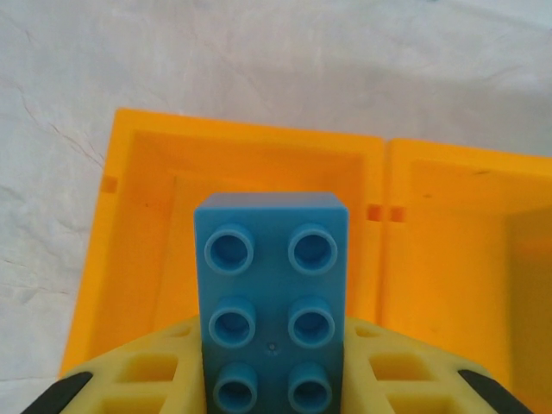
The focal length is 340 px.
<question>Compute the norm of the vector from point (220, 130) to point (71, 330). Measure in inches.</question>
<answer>4.0</answer>
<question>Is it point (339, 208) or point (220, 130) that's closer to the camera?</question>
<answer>point (339, 208)</answer>
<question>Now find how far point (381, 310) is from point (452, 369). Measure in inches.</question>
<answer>2.9</answer>
